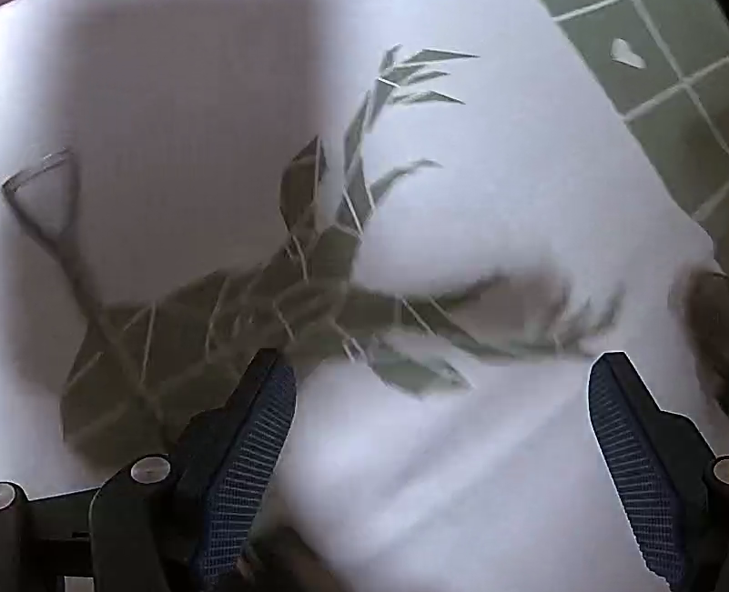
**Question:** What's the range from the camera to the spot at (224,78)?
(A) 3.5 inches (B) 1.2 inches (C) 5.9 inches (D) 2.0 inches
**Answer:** (C)

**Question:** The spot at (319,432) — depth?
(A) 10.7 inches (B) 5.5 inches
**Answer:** (B)

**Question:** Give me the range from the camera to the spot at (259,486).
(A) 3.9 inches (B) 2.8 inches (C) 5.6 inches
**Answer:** (A)

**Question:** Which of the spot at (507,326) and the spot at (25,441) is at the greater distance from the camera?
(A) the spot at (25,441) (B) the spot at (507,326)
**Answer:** (B)

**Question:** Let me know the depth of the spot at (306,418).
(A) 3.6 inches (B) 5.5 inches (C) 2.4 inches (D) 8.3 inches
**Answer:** (B)

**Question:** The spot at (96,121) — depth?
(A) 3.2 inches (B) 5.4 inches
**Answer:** (B)

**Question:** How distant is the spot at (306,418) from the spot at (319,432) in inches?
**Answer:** 0.2 inches

